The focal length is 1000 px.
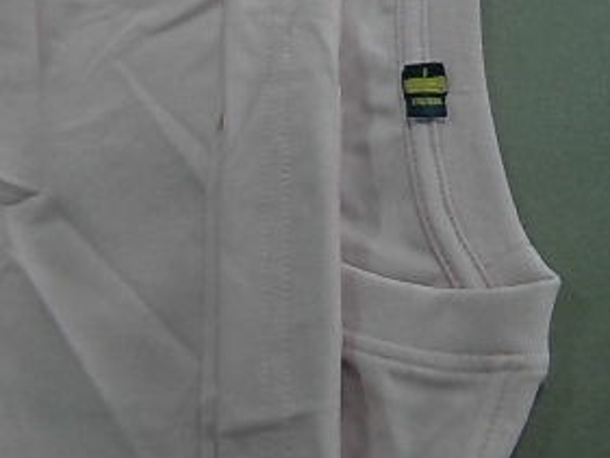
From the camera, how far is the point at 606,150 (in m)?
0.266

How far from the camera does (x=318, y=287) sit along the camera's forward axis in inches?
10.20

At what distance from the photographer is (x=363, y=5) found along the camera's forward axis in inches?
11.52

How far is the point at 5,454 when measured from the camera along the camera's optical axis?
266 millimetres

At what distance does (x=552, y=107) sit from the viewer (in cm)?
27.2

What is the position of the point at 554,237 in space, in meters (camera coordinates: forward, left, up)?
(0.261, -0.065, -0.002)

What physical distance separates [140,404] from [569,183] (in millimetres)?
126

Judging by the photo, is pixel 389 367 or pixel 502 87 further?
pixel 502 87

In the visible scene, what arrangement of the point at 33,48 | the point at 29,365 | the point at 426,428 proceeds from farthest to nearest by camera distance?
the point at 33,48, the point at 29,365, the point at 426,428

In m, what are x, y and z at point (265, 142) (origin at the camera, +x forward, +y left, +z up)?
(0.277, 0.011, 0.024)

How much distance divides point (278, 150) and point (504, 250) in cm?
6.6

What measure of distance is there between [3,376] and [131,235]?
5.0 cm

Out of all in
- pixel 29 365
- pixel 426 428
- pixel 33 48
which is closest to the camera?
pixel 426 428

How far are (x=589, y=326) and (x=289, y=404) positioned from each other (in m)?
0.077

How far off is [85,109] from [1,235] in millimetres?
44

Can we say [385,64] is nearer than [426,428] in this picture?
No

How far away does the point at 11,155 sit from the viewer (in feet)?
0.967

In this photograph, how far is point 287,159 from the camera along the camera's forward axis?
10.77 inches

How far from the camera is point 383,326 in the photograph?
10.17 inches

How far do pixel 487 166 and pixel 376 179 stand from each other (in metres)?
0.030

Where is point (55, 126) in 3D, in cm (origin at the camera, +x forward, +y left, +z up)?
(29.5, 7.4, 3.0)

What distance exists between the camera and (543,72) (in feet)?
0.905
